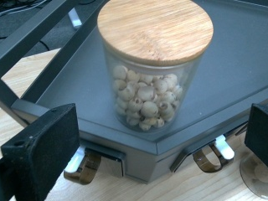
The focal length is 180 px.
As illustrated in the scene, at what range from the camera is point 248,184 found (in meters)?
0.23

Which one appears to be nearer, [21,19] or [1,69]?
[1,69]

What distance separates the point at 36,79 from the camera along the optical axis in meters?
0.17

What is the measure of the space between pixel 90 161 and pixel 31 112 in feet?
0.20

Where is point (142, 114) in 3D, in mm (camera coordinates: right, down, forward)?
(6, 10, 132)

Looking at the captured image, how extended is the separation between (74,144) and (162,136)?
0.08 metres

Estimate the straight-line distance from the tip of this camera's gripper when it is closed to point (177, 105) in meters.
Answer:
0.03

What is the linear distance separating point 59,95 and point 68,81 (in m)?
0.02

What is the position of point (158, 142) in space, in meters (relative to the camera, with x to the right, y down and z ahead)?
(0.017, 0.030, 0.132)

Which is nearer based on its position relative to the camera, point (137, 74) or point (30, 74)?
point (137, 74)

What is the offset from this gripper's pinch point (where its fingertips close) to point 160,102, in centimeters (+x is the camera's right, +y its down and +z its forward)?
(0.2, -0.6, 0.9)

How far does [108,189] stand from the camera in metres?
0.23

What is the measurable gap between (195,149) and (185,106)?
0.04m

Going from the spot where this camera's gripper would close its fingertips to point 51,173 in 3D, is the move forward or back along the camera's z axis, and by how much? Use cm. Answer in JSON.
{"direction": "back", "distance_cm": 3.8}

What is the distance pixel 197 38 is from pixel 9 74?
0.40m

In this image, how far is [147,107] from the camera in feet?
0.41

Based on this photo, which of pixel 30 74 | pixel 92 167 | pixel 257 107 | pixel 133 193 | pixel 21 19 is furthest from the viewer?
pixel 21 19

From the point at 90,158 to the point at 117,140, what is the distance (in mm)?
46

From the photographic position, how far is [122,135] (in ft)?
0.43

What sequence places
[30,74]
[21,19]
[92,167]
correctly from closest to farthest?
1. [92,167]
2. [30,74]
3. [21,19]

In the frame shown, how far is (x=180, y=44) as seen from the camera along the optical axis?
0.10 metres

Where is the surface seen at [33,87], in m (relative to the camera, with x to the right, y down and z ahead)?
(-0.088, -0.011, 0.163)

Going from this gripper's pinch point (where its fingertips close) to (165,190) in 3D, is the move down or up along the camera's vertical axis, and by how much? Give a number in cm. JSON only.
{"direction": "down", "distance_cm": 11.1}

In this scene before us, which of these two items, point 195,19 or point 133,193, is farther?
point 133,193

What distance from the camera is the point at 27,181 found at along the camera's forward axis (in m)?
0.06

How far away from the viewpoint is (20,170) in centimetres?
6.3

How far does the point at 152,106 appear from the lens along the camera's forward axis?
125mm
